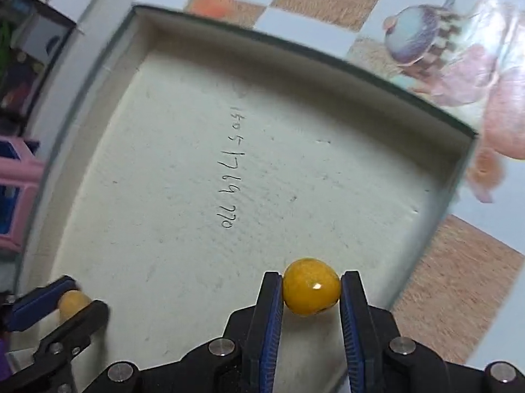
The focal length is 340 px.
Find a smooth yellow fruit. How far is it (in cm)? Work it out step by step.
Location: (311, 286)
Edges: (311, 258), (311, 315)
Apparent size = 315 - 258 = 57 px
Actual size ~ 2.1 cm
Depth = focal length * actual size / apparent size = 340 * 2.1 / 57 = 12.5 cm
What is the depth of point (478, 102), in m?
0.148
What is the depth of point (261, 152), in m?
0.167
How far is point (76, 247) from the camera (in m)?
0.195
